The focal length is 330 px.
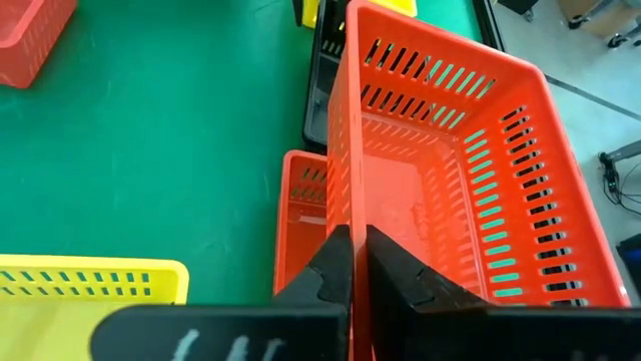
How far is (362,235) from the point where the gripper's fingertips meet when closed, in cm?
1.5

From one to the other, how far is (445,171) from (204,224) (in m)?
0.162

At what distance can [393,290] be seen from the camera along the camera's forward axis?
0.067 meters

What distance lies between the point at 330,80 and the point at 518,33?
2.627 m

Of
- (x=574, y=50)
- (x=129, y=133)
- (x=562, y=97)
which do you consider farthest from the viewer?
(x=574, y=50)

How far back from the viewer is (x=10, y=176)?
19.0cm

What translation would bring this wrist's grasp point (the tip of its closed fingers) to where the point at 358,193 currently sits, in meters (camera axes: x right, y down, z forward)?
(0.000, -0.015, -0.007)

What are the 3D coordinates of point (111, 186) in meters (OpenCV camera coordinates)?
(-0.138, 0.003, 0.209)

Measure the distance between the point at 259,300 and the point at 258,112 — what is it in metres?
0.150

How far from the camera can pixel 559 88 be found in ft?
7.334

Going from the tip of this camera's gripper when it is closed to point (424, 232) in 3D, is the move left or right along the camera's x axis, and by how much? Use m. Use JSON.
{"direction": "right", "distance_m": 0.046}

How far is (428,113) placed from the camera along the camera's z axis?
19.5cm

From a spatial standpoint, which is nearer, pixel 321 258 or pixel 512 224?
pixel 321 258

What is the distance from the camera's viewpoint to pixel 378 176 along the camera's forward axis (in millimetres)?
187

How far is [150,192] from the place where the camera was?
217 mm

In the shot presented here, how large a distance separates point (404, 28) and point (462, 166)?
93mm

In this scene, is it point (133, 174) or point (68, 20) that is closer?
point (133, 174)

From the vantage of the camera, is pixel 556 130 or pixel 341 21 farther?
pixel 341 21

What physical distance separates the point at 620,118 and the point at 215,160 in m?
3.193

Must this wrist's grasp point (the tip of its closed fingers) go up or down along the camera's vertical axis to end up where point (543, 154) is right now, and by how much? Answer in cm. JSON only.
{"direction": "up", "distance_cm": 3.1}

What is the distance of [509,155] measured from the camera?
0.176 m

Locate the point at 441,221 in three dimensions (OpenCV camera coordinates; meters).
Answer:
(0.068, 0.023, 0.186)

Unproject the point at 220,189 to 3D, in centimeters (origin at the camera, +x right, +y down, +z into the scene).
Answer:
(-7.5, 0.6, 23.7)

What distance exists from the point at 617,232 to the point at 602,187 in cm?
28.6

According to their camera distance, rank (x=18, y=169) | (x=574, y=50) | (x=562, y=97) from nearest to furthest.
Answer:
(x=18, y=169) → (x=562, y=97) → (x=574, y=50)

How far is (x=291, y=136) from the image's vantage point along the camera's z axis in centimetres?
27.8

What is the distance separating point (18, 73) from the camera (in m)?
0.198
